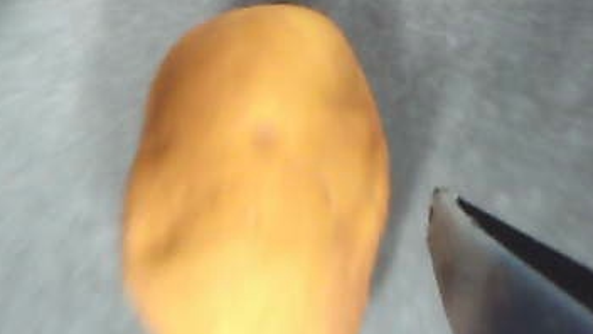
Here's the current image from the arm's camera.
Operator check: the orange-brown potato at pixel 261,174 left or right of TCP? right
